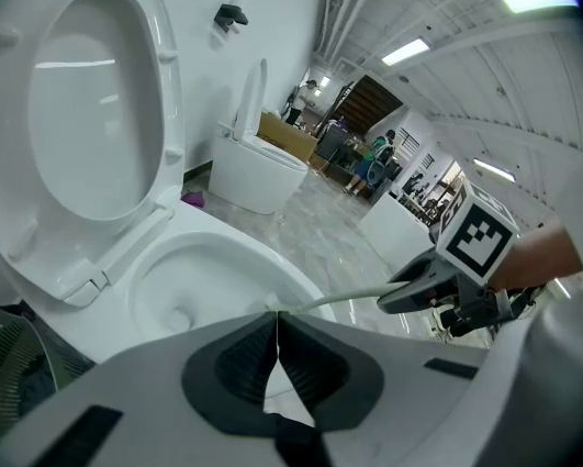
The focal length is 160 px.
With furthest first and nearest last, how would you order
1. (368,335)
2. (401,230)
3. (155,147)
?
(401,230) → (155,147) → (368,335)

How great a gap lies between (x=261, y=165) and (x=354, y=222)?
67.58 inches

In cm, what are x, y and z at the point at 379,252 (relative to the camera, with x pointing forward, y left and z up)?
(192.5, -107.1, -22.7)

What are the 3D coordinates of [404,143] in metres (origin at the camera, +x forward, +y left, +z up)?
(3.736, -3.071, 2.377)

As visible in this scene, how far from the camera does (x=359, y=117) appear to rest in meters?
4.039

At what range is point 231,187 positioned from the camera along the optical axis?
109.8cm

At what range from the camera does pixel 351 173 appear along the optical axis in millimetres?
3764

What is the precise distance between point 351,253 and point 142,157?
1.624m

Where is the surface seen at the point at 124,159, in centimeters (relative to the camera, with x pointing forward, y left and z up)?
(19.0, 28.4, 12.9)

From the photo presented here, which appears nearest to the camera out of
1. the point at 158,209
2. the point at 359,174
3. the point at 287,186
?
the point at 158,209

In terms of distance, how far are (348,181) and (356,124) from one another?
193.4cm

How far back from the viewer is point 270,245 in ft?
3.476

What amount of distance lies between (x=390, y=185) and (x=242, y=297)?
458.0 centimetres

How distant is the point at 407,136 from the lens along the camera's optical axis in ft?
11.945

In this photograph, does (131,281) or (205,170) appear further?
(205,170)

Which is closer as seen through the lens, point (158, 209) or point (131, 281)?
point (131, 281)

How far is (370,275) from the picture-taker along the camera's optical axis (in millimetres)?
1445

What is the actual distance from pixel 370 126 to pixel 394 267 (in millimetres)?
4272

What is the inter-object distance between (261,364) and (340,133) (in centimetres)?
439.1

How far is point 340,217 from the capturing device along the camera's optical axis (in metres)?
2.155

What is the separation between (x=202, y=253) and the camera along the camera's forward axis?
1.315ft

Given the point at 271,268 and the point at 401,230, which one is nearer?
the point at 271,268

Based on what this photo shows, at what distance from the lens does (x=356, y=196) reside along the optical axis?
393.9 centimetres
